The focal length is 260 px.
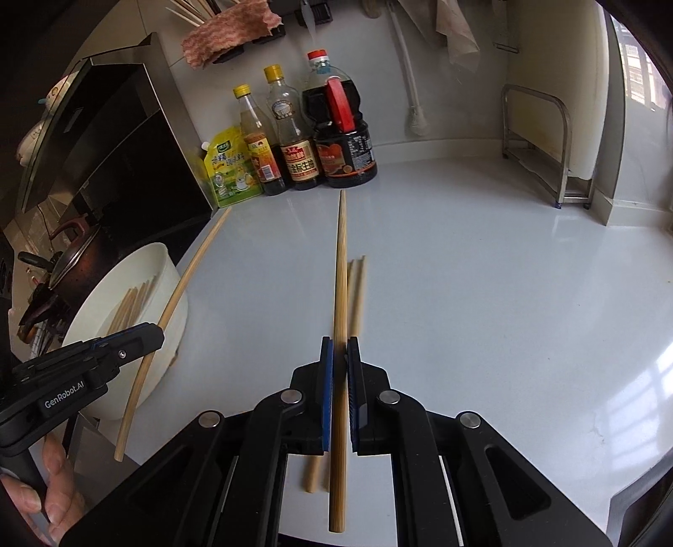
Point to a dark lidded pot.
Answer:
[72,261]

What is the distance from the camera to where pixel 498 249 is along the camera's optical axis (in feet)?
0.839

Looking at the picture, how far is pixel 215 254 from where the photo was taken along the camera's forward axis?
1.338 ft

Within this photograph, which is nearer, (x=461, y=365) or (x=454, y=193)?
(x=461, y=365)

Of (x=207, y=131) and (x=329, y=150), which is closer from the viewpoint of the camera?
(x=329, y=150)

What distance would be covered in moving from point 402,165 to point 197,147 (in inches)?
18.34

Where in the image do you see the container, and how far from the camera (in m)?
(139,252), 0.345 m

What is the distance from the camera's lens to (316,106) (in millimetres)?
353

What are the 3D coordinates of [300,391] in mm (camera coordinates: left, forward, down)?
(12, 78, 33)

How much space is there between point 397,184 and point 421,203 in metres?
0.082

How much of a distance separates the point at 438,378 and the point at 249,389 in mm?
167

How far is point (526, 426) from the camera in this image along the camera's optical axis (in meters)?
0.132

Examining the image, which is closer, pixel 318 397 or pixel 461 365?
pixel 318 397

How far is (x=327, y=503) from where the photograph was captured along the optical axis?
0.445 feet

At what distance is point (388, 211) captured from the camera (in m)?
0.358

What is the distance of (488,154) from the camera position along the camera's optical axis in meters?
0.427

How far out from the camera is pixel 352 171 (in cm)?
42.1

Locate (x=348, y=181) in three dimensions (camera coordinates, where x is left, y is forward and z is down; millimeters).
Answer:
(-18, 436, -189)

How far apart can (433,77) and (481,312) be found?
0.444 metres
